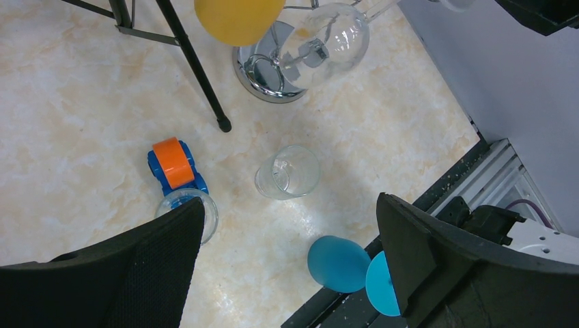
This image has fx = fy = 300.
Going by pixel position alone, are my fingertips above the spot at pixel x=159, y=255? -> Yes.
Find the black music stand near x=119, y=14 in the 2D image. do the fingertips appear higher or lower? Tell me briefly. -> In the 2D image, the fingertips appear lower than the black music stand near x=119, y=14.
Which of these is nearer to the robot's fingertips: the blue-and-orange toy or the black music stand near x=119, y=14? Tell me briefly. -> The nearer one: the blue-and-orange toy.
